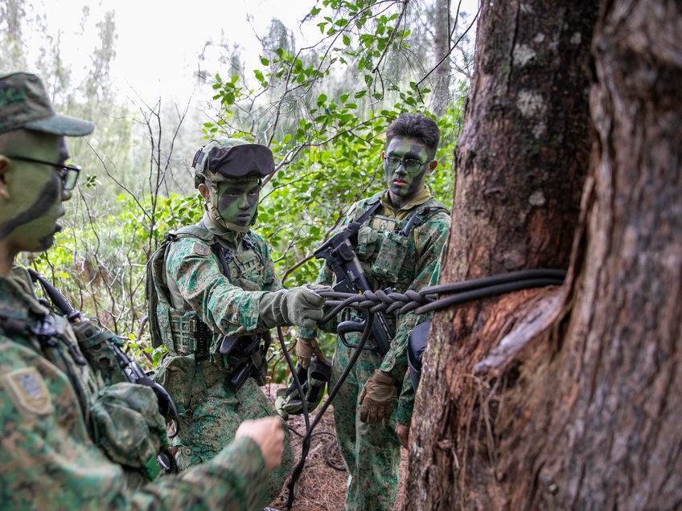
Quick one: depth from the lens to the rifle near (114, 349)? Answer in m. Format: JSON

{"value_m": 1.111}

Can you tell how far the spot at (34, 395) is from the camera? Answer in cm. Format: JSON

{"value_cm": 83.6}

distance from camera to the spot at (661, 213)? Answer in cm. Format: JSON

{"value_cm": 75.6}

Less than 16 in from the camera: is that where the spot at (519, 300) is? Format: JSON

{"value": false}

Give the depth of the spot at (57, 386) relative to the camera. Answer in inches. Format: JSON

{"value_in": 34.4}

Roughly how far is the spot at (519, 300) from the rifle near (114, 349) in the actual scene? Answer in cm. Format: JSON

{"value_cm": 63.2}

